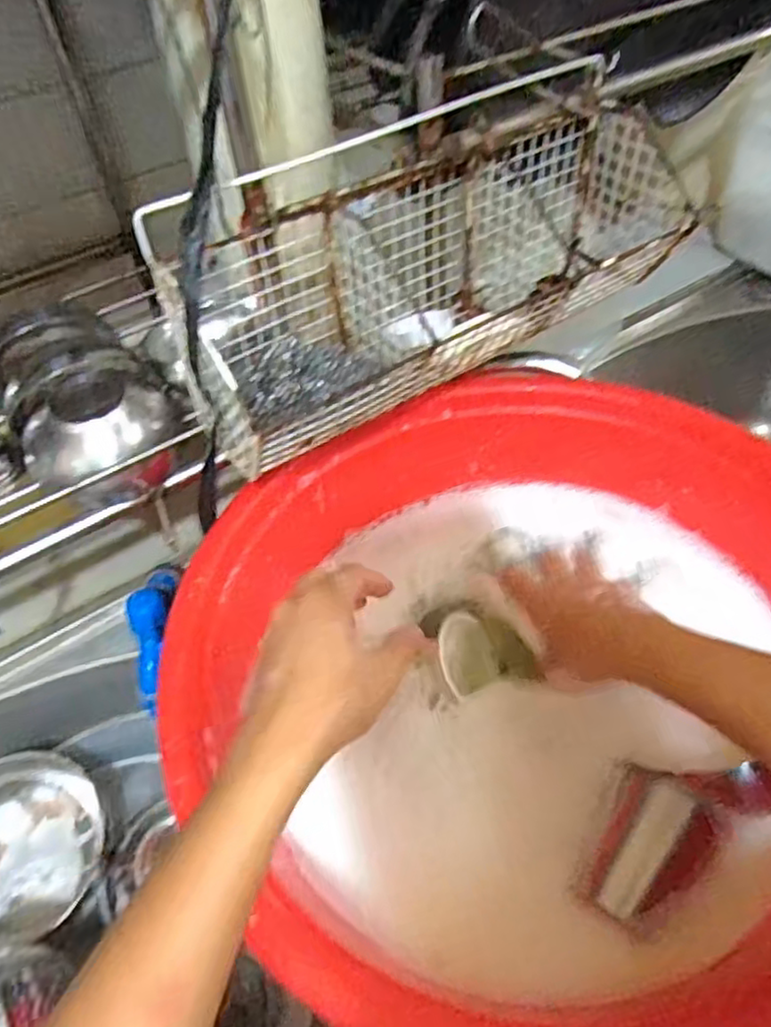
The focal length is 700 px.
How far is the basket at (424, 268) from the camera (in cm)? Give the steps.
Edge pixels: (181, 357), (650, 125)
Actual span: about 35.5 cm
Apparent span = sqrt((650 - 181)^2 + (357 - 125)^2) = 523 px
Depth = focal length * actual span / apparent span = 700 * 35.5 / 523 = 47.5 cm
